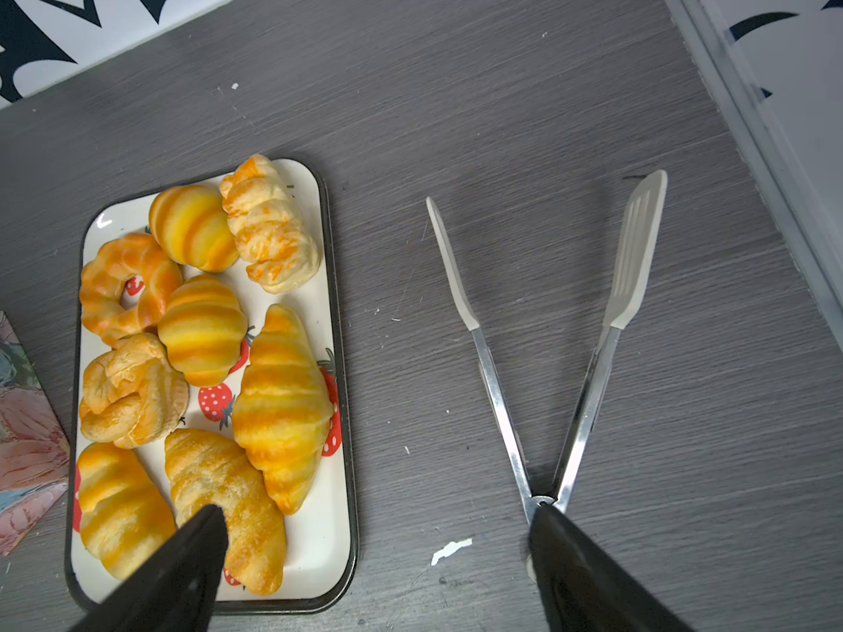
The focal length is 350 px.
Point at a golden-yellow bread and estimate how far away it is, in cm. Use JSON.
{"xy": [211, 472], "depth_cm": 26.9}
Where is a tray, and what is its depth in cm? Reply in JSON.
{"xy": [320, 567], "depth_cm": 27.2}
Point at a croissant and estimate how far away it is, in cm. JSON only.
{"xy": [126, 525], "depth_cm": 28.4}
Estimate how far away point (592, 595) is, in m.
0.067
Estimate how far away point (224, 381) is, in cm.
32.2
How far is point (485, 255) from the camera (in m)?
0.293
